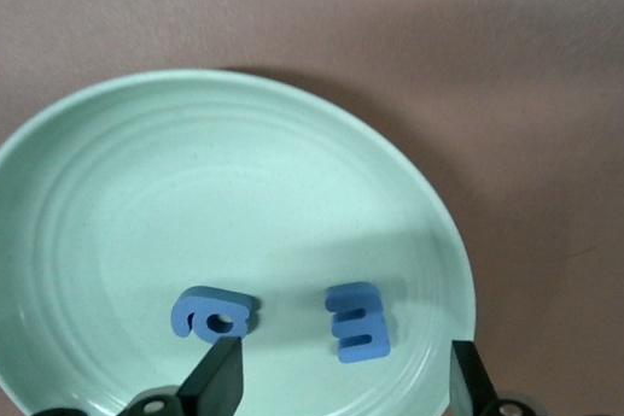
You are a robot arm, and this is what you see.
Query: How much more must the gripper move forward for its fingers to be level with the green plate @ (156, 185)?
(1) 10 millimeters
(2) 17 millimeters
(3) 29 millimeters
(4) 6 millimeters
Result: 3
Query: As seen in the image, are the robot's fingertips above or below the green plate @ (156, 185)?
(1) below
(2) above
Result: 1
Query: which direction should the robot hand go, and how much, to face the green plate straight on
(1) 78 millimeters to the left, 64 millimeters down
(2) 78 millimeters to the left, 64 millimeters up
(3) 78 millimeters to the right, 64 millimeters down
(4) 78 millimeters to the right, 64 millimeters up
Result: 2
